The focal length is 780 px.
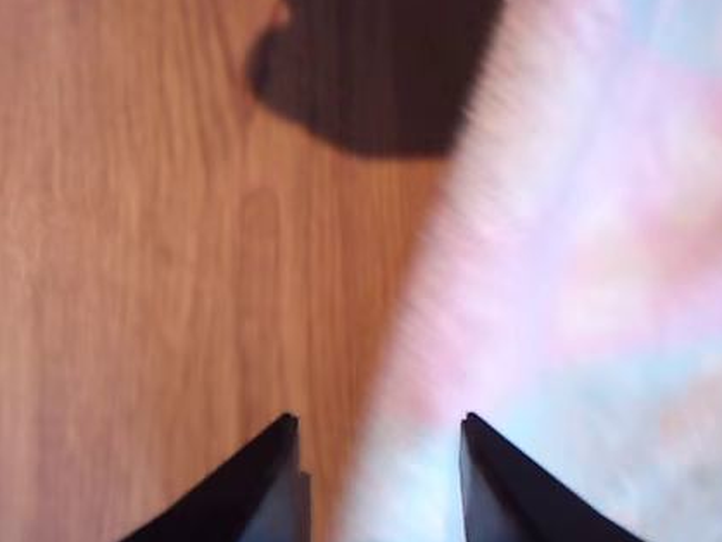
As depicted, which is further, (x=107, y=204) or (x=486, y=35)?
(x=486, y=35)

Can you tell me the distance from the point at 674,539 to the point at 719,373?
1.81 inches

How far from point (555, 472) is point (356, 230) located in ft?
0.263

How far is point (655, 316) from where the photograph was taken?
21.2cm

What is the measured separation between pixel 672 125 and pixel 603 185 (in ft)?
0.094

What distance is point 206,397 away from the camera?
18.3cm

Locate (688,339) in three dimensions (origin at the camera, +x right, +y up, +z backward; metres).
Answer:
(0.089, -0.019, -0.213)

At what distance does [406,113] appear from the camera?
0.210 m

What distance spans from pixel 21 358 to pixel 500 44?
0.487 ft

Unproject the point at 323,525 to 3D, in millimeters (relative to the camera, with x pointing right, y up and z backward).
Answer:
(-9, -60, -184)

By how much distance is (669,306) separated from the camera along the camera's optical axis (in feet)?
0.700

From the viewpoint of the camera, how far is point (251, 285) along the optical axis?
0.190 m

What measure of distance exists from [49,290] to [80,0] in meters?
0.072

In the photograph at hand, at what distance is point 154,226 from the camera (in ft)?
0.614

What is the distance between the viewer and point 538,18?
224 millimetres

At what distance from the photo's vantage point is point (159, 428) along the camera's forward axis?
0.179 metres

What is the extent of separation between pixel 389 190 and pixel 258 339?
5.2 cm

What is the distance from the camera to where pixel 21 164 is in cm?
18.2

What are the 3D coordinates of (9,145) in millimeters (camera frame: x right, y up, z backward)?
(-81, 29, -182)
